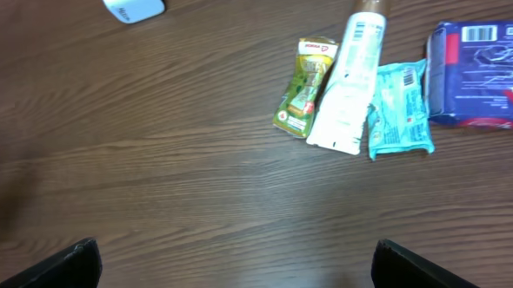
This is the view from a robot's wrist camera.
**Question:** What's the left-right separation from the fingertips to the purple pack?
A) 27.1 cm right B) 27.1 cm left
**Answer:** A

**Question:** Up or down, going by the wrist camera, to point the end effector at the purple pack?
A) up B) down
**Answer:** A

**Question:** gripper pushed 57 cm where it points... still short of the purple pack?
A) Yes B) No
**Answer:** B

